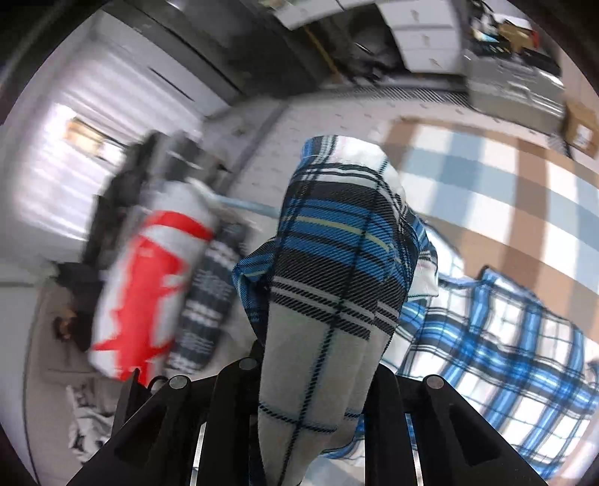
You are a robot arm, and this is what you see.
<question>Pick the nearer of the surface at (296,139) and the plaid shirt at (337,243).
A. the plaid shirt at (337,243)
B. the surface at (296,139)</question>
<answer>A</answer>
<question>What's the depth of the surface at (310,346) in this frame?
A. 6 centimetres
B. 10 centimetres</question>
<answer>A</answer>
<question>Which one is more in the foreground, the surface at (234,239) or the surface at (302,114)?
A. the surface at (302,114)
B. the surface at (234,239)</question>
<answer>B</answer>
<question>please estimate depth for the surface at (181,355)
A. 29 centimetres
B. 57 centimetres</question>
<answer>A</answer>
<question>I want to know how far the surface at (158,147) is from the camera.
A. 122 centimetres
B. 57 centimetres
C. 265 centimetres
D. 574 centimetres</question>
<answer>A</answer>
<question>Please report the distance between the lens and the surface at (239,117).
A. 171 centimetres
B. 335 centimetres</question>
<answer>A</answer>
